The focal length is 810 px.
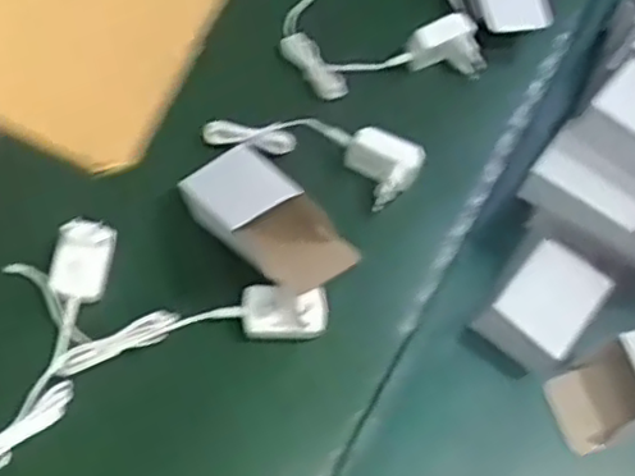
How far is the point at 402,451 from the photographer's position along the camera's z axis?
615mm

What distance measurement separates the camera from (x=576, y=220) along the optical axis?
664mm

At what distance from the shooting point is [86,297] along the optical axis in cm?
61.2

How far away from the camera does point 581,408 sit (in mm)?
649

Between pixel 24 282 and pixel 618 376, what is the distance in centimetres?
47.7

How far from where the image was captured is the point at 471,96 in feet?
2.672

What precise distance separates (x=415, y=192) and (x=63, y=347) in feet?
1.345

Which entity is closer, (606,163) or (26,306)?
(26,306)

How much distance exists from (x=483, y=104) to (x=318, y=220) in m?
0.283

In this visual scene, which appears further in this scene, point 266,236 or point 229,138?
point 229,138

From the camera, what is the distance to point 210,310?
0.630m

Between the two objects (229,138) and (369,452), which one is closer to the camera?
(369,452)

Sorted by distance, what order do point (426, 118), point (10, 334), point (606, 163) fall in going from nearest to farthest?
1. point (10, 334)
2. point (606, 163)
3. point (426, 118)

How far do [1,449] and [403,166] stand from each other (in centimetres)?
39.2

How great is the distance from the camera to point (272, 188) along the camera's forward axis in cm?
62.5

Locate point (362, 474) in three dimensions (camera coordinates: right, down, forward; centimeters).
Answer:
(3.3, 17.4, 59.4)

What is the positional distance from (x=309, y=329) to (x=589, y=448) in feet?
0.780

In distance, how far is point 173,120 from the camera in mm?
694

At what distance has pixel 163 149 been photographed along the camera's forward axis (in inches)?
26.97

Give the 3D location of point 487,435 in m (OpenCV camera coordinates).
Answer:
(0.131, 0.154, 0.636)

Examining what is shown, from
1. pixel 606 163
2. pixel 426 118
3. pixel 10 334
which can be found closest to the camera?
pixel 10 334

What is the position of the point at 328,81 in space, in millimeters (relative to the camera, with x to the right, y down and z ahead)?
(9, -146, 757)
